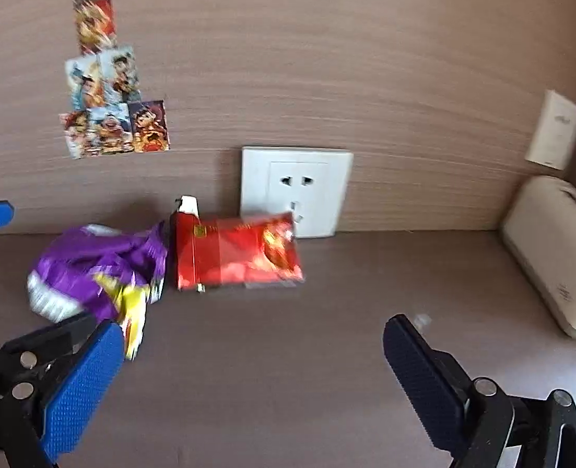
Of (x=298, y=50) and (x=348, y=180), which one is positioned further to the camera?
(x=348, y=180)

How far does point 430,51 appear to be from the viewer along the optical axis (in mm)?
199

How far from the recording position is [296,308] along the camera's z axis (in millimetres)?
231

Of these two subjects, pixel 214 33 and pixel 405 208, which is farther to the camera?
pixel 405 208

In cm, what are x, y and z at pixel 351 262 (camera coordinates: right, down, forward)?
(5.5, 2.5, 27.5)

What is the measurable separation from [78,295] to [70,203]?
0.113 metres

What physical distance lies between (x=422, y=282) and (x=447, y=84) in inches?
6.68

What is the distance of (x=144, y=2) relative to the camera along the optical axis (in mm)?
151

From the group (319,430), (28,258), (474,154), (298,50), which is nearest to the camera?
(319,430)

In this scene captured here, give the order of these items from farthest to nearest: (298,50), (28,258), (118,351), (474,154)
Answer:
1. (474,154)
2. (28,258)
3. (298,50)
4. (118,351)

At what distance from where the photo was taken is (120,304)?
176 mm

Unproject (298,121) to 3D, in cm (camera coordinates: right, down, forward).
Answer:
(0.9, -8.3, 22.7)

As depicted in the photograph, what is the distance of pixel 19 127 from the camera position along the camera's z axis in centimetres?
18.0

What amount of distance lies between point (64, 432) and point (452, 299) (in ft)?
0.927

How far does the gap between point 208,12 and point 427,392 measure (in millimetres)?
225

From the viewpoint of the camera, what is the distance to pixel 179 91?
0.198m

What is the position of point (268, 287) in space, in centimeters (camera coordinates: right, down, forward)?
(-1.5, 4.1, 24.3)

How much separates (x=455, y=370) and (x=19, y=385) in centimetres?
12.2

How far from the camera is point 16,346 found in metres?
0.086

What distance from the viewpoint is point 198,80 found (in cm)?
19.5

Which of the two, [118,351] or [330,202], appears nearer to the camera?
[118,351]

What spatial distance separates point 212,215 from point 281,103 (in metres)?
0.112

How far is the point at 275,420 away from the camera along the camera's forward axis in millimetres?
165
